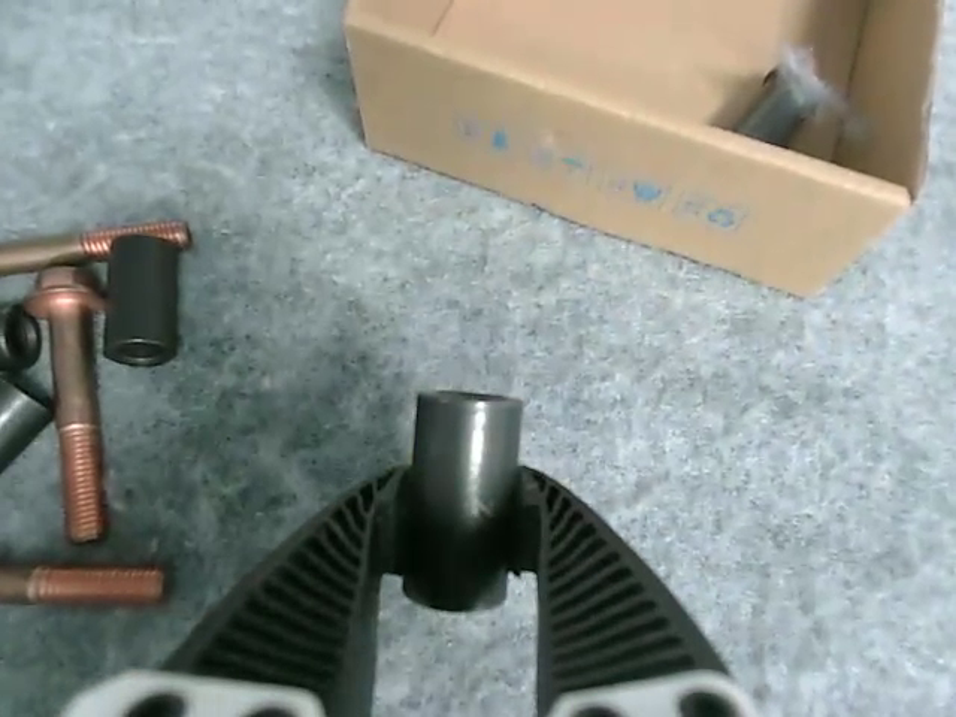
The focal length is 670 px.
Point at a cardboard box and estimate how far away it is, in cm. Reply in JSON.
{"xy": [628, 171], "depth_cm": 18.5}
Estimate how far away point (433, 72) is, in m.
0.179
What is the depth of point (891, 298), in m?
0.212
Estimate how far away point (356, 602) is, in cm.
9.1
